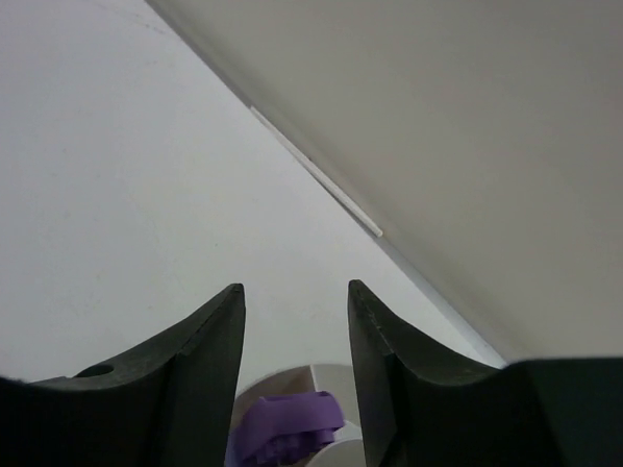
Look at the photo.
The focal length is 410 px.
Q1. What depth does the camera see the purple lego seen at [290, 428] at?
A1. 16.4 cm

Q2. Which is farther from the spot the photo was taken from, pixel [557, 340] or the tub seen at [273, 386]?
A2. pixel [557, 340]

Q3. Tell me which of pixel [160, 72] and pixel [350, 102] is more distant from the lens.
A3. pixel [160, 72]

